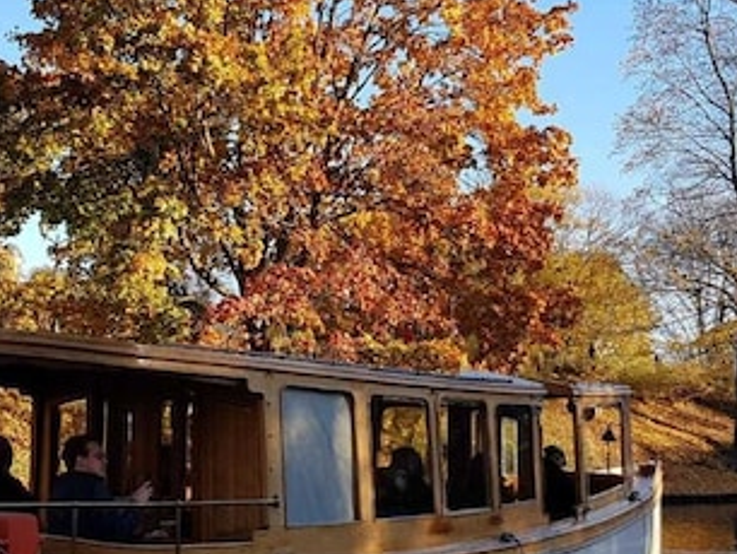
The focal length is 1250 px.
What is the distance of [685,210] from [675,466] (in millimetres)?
8256

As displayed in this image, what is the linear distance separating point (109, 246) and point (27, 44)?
135 inches

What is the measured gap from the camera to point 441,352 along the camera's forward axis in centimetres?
1948

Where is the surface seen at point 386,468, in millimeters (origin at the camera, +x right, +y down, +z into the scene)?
(167, 1892, 12361)

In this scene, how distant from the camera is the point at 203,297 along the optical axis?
66.0ft

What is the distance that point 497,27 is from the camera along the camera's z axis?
66.6 feet

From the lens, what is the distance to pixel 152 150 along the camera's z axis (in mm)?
18775

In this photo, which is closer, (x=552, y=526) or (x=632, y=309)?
(x=552, y=526)

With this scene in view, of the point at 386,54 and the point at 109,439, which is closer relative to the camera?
the point at 109,439

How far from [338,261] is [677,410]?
27598mm

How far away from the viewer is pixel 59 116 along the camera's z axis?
1859 centimetres

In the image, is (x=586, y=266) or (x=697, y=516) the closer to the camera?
(x=697, y=516)

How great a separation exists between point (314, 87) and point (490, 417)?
7.31 m

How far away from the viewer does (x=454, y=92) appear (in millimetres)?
20086

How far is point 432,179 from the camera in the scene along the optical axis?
19.5 meters

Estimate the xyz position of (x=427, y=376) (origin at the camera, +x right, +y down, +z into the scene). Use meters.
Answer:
(0.58, 1.02, 12.85)

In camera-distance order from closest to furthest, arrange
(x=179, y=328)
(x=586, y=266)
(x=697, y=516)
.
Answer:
(x=179, y=328)
(x=697, y=516)
(x=586, y=266)

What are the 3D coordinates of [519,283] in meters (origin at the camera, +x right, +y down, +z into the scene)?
(2.50, 0.11, 21.57)

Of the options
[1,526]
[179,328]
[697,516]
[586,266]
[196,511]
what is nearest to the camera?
[1,526]

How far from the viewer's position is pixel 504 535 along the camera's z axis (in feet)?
44.0

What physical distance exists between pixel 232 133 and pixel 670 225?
24.6m

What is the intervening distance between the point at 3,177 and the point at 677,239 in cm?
2441

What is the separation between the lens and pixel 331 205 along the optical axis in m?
19.9
